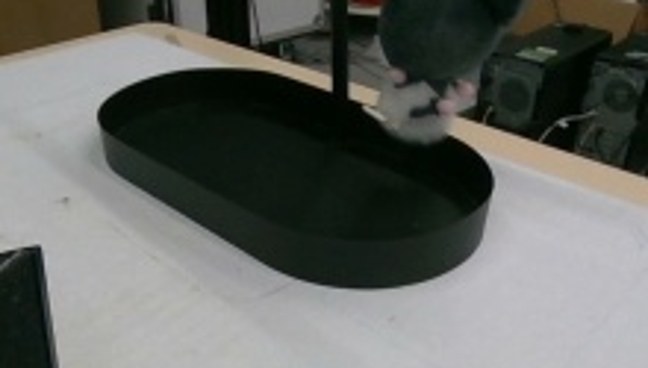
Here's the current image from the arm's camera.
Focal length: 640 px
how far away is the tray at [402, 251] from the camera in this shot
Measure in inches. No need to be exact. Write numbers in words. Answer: twelve inches
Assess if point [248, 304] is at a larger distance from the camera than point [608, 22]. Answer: no
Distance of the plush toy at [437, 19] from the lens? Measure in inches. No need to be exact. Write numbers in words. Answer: thirteen inches
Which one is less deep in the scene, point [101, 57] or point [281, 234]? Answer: point [281, 234]
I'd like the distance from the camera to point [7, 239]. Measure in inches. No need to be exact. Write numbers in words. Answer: fourteen inches
